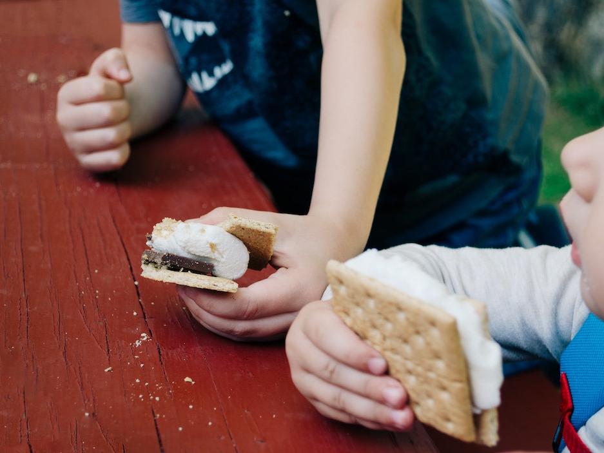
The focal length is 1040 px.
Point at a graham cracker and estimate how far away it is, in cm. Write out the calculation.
Position in the image: (414, 350)
Opposite edges: (333, 260), (493, 443)
Span in the image = √((493 - 333)² + (443 - 260)²) = 243 px
Real span ≈ 11.4 cm
Distance from the camera = focal length · real span / span in the image = 1040 · 11.4 / 243 = 48.8 cm
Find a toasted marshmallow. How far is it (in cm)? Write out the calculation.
Position in the image: (451, 305)
Opposite edges: (374, 249), (501, 383)
Span in the image = √((501 - 374)² + (383 - 249)²) = 185 px
Real span ≈ 8.6 cm
Distance from the camera = focal length · real span / span in the image = 1040 · 8.6 / 185 = 48.3 cm
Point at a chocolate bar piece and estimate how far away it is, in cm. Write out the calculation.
Position in the image: (176, 262)
Opposite edges: (142, 255), (213, 269)
Span in the image = √((213 - 142)² + (269 - 255)²) = 72 px
Real span ≈ 3.9 cm
Distance from the camera = focal length · real span / span in the image = 1040 · 3.9 / 72 = 56.3 cm
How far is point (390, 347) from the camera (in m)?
0.502
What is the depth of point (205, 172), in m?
0.816
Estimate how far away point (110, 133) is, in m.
0.790
